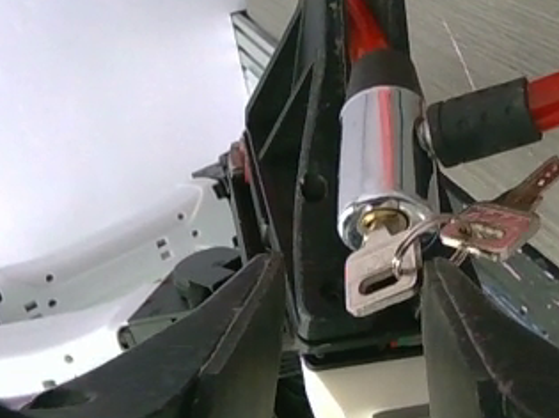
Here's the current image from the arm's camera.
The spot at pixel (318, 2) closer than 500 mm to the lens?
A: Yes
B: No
A
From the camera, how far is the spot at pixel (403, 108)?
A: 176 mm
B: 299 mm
A
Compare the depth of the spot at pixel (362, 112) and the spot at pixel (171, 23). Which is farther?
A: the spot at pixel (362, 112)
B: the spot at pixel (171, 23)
B
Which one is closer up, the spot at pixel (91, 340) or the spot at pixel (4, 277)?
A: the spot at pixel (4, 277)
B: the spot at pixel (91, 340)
B
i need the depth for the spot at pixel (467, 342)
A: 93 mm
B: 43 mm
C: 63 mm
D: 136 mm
A
